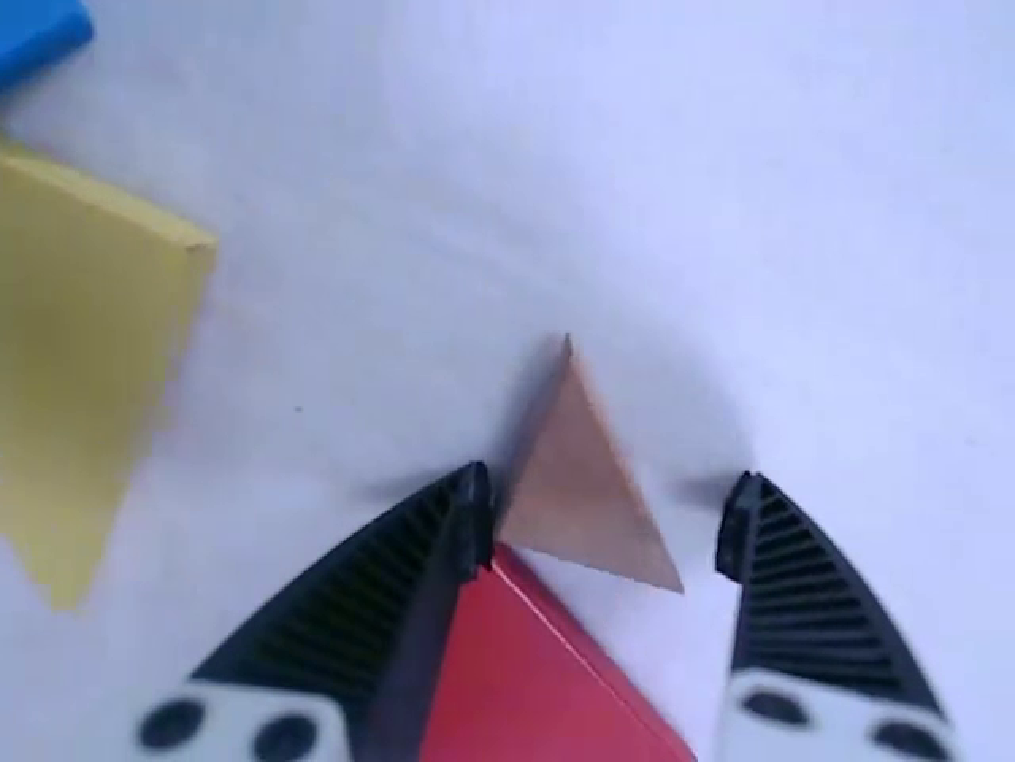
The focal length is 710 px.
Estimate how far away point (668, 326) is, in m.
0.115
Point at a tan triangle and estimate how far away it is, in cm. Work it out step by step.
Position in the image: (579, 467)
Edge pixels: (497, 523), (625, 463)
Span in pixels = √((625 - 497)² + (523 - 463)²) = 141 px
Real span ≈ 2.5 cm
Depth = focal length · real span / span in pixels = 710 · 2.5 / 141 = 12.6 cm
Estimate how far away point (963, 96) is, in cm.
10.7
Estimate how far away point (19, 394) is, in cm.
11.0
